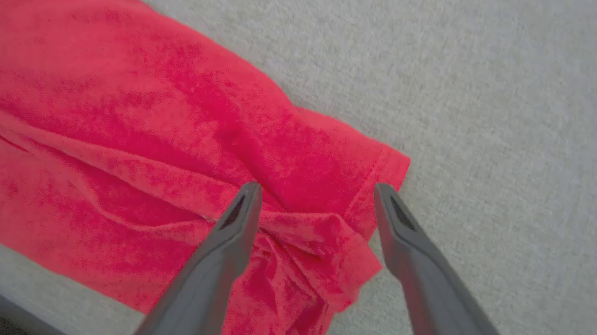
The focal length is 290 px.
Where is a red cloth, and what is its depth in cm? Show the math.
Pixel: (115, 123)
Edges: (70, 277), (202, 35)
Span in pixels = sqrt((202 - 70)^2 + (277 - 35)^2) = 276 px
Physical span ≈ 14.2 cm
Distance = focal length * physical span / span in pixels = 290 * 14.2 / 276 = 14.9 cm
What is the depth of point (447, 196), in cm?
16.5
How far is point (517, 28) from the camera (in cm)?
20.0
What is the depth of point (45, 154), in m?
0.14
